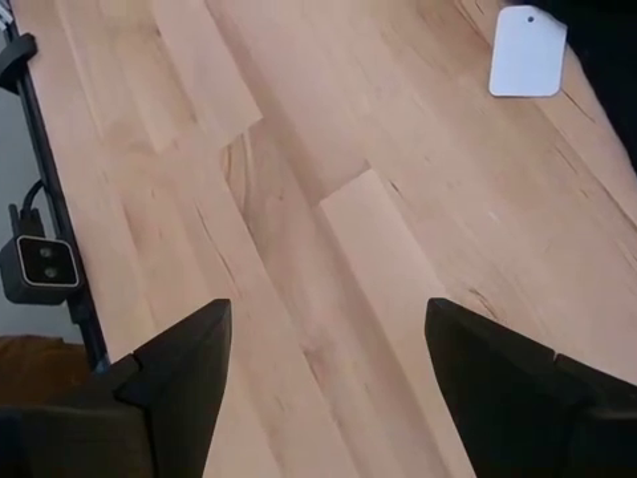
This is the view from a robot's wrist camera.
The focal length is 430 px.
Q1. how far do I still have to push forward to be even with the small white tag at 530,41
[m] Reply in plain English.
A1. The along-axis distance from the fingertips to the small white tag at 530,41 works out to 0.169 metres.

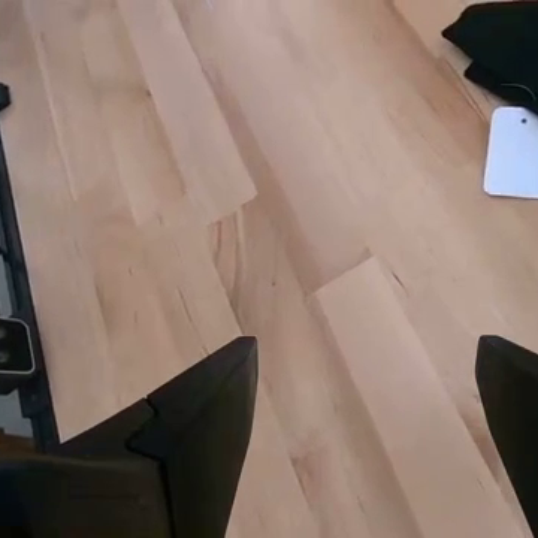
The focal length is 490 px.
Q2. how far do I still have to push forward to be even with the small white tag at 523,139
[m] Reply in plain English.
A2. The along-axis distance from the fingertips to the small white tag at 523,139 works out to 0.181 metres.

